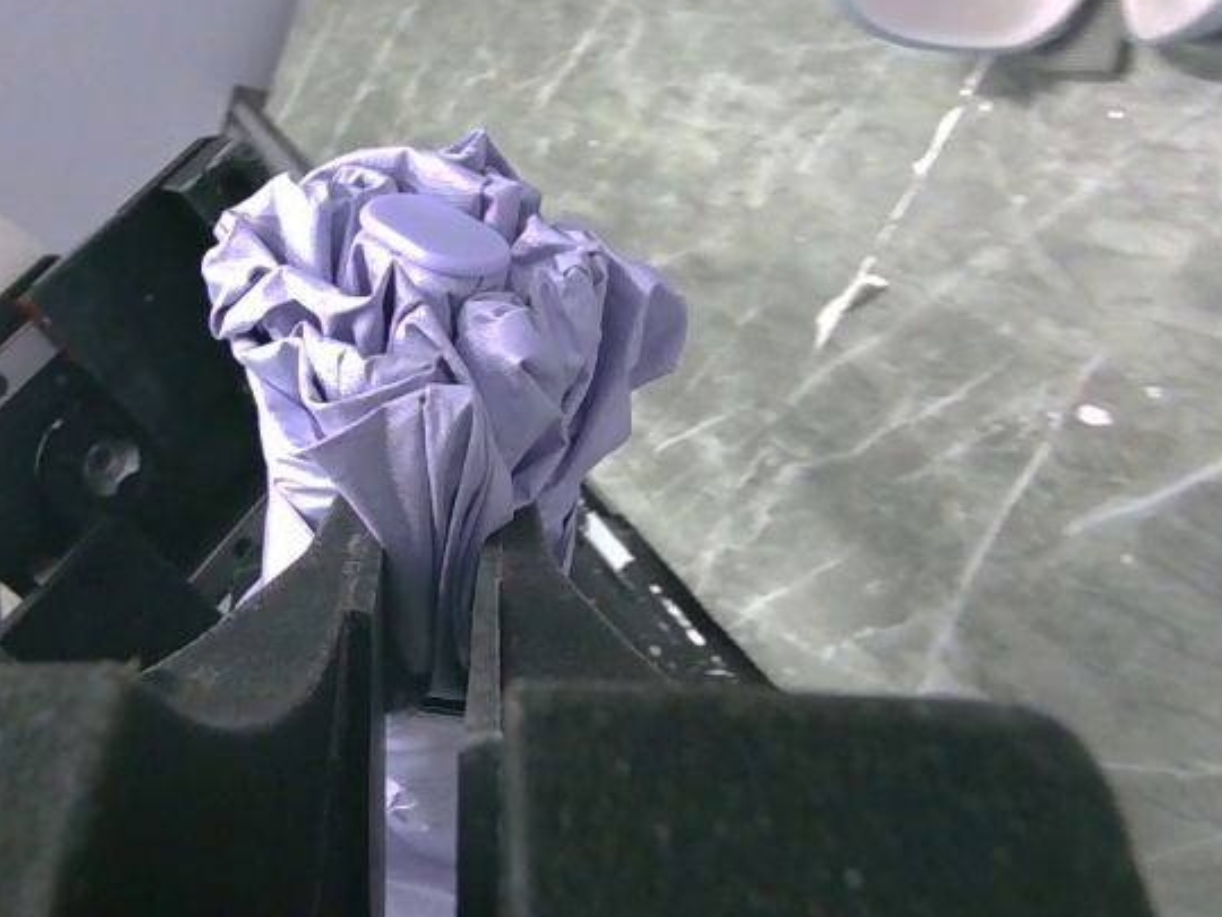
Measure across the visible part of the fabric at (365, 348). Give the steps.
Physical size ≈ 6.6 cm
Edge pixels: (218, 230), (573, 515)
Size in pixels = sqrt((573 - 218)^2 + (515 - 230)^2) = 455 px
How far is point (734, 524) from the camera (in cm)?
35.6
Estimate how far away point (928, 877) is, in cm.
3.0
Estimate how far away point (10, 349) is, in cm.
21.4
